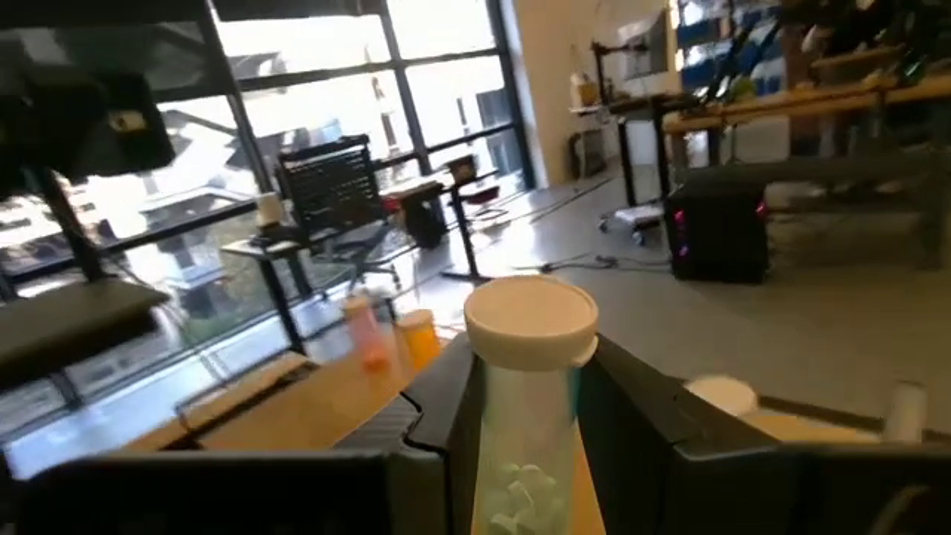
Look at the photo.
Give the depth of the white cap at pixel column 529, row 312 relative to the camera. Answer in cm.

~9.0 cm

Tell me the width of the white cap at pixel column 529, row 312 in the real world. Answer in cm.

~2.3 cm

